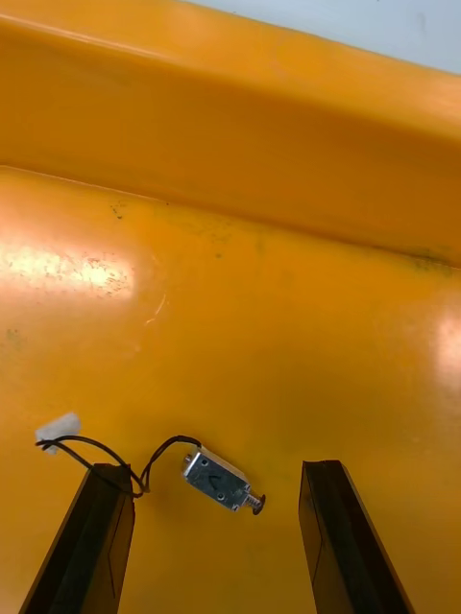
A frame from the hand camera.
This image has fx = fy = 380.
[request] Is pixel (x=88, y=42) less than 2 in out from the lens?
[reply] Nope.
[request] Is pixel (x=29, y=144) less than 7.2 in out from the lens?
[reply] Yep.
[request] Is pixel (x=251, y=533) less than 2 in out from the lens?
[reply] Nope.
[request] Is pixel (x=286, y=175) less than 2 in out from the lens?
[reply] Nope.
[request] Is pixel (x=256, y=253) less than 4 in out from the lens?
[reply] Nope.
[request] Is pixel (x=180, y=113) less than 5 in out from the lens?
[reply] Yep.
